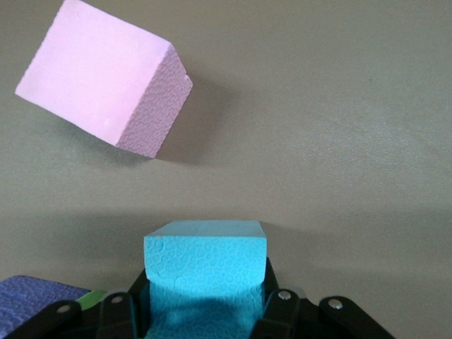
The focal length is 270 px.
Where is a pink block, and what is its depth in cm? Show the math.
Position in the image: (101, 72)
Opposite edges: (82, 128), (136, 27)
Size in pixels = √((136 − 82)² + (128 − 27)²) = 115 px
Physical size ≈ 5.8 cm
Distance from the camera = focal length × physical size ÷ size in pixels = 270 × 5.8 ÷ 115 = 13.6 cm
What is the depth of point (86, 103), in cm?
13.6
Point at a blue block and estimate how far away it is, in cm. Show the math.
Position in the image: (205, 266)
Opposite edges: (149, 279), (263, 279)
Size in pixels = 263 − 149 = 114 px
Physical size ≈ 5.3 cm
Distance from the camera = focal length × physical size ÷ size in pixels = 270 × 5.3 ÷ 114 = 12.6 cm
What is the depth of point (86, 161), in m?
0.196
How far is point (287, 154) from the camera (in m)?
0.185
